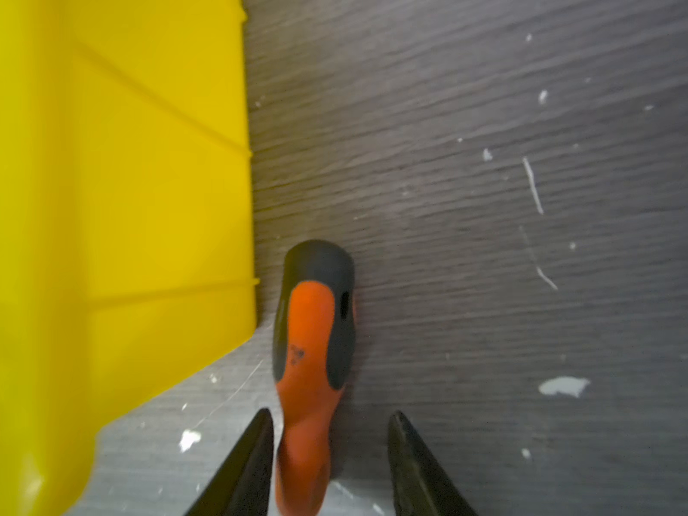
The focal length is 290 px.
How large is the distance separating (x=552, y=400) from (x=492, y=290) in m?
0.034

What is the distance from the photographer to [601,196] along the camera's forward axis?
0.082 metres

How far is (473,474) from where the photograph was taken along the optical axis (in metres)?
0.091

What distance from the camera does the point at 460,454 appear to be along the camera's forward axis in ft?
0.301

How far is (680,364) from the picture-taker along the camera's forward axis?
0.079 metres

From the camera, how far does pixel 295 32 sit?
0.330ft

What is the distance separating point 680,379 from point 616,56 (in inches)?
3.28

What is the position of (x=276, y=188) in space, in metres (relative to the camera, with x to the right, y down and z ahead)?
(-0.024, -0.023, 0.104)

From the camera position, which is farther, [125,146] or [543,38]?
[543,38]

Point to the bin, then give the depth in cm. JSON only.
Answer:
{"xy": [136, 179], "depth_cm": 6.2}

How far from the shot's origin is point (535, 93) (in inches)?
3.35

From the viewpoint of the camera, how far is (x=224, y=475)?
6.8 cm

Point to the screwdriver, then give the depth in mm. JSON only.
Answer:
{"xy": [313, 340], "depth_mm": 74}

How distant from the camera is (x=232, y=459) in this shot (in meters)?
0.073

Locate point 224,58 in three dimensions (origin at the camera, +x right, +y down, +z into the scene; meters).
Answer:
(-0.038, -0.059, 0.090)

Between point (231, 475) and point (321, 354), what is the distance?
0.108 ft

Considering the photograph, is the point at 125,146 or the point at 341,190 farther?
the point at 341,190

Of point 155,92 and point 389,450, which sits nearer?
point 155,92

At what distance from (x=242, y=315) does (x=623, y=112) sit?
4.91 inches
